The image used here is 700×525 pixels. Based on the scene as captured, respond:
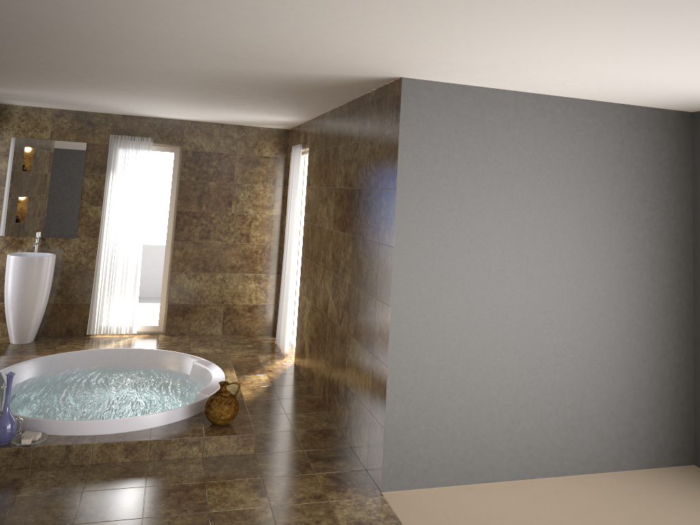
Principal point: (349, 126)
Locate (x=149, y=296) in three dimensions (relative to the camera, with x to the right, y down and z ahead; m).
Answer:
(-3.12, 2.64, 9.17)

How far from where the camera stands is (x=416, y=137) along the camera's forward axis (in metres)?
3.77

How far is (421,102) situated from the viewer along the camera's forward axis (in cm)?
380

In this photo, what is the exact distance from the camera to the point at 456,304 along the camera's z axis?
3741mm

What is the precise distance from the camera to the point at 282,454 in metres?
3.92

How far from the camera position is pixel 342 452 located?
3991 mm

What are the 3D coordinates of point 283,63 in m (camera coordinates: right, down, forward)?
(-0.41, -0.38, 3.60)

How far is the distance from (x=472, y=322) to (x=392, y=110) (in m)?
1.45

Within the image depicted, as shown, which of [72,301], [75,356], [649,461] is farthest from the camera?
[72,301]

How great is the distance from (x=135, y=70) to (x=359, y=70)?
1.61m

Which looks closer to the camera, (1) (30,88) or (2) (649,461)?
(2) (649,461)

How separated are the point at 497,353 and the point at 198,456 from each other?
6.69 ft

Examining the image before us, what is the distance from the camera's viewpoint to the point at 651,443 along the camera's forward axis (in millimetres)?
4056

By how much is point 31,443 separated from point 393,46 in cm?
319

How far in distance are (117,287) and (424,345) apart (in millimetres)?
4331

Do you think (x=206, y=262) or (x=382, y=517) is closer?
(x=382, y=517)

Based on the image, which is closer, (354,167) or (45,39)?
(45,39)

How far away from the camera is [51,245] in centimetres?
654

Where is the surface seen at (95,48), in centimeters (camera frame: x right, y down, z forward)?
(-151, -46, 349)

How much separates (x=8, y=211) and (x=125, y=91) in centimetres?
257

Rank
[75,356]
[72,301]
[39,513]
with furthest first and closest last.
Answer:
1. [72,301]
2. [75,356]
3. [39,513]

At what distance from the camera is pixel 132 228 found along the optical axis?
679 centimetres

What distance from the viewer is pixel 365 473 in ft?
12.2
